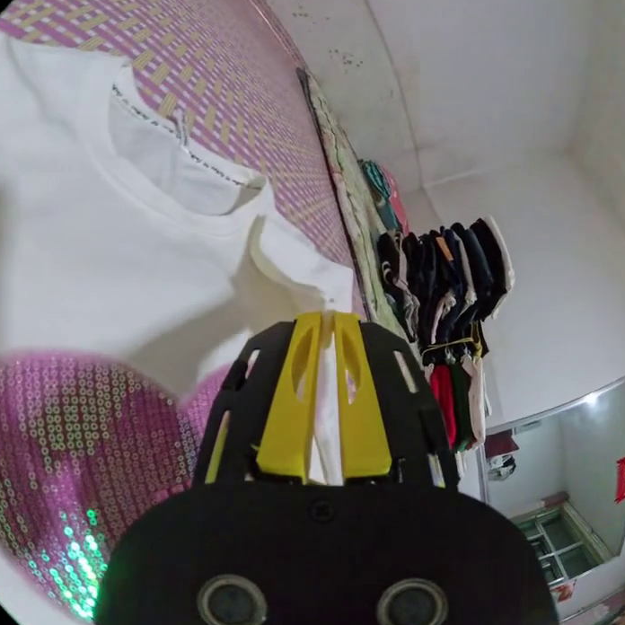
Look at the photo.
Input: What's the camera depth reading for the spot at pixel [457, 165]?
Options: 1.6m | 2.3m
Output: 1.6m
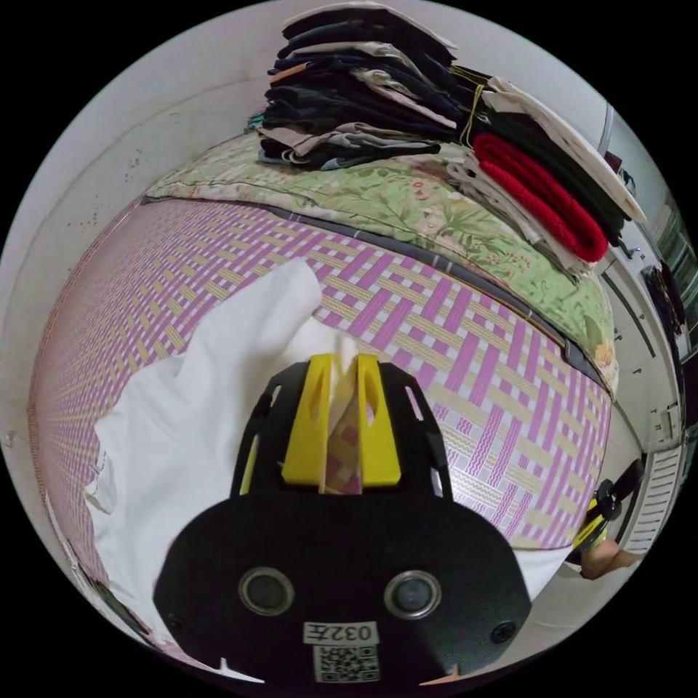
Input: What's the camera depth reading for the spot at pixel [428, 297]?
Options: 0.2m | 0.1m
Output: 0.2m
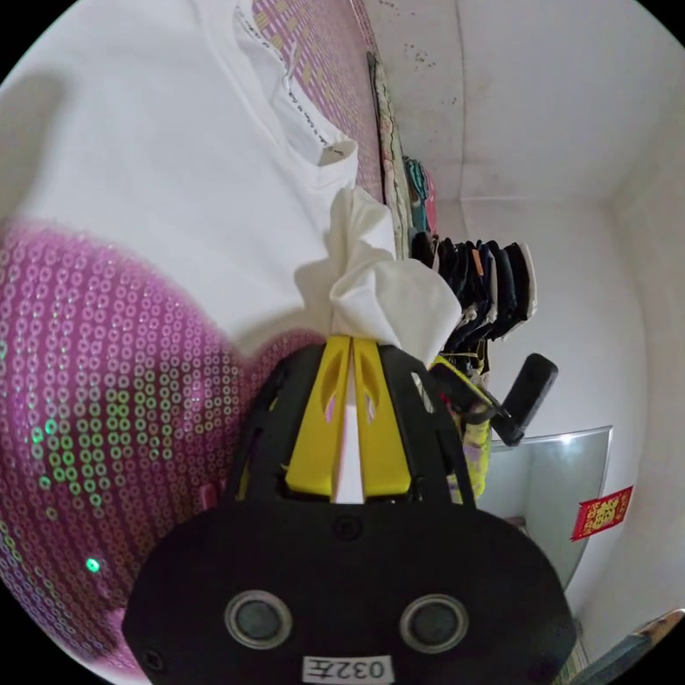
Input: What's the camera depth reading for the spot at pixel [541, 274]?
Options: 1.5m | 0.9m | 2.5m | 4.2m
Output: 1.5m
